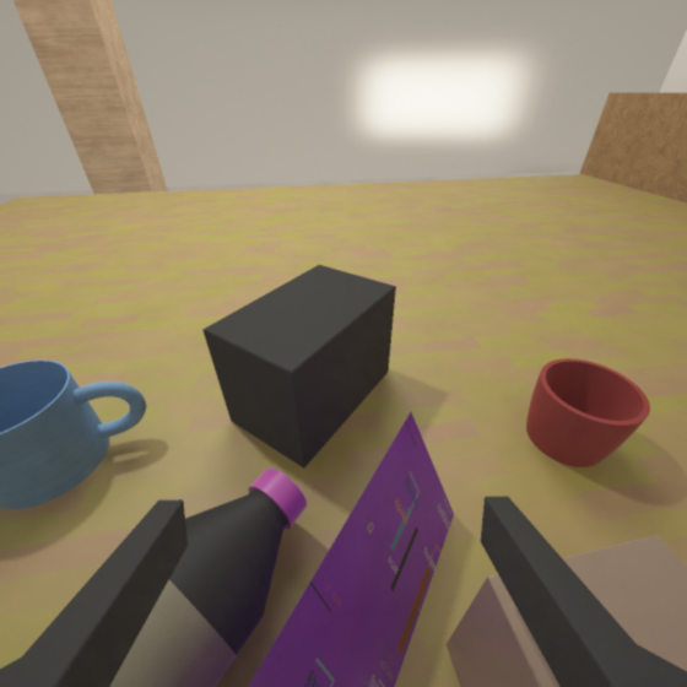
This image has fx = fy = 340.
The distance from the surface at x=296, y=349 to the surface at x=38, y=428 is 15 cm.
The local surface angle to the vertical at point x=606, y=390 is 4°.
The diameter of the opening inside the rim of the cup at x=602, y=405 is 5 cm.
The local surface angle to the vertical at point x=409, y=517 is 27°.
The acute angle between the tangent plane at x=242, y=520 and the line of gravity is 61°.
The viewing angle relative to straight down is 53°.
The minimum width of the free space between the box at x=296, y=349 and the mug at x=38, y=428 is 5 cm.
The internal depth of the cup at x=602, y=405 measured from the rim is 4 cm.
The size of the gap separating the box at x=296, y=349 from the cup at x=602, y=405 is 11 cm.
